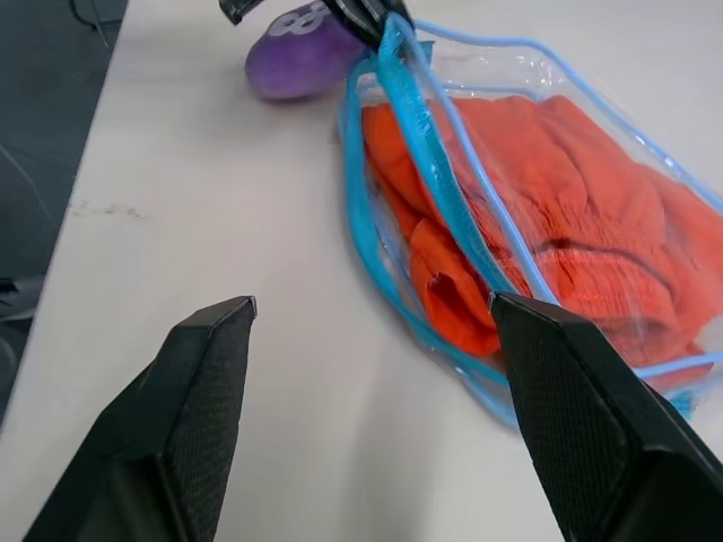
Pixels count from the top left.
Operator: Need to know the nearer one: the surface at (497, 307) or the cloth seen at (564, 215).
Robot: the surface at (497, 307)
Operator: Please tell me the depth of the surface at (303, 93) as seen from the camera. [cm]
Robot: around 28 centimeters
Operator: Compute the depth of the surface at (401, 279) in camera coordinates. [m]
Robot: around 0.21 meters
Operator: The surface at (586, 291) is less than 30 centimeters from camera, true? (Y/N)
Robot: Y
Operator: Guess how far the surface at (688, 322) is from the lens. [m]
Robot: around 0.19 meters
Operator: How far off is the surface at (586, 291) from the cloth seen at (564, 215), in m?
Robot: around 0.04 meters
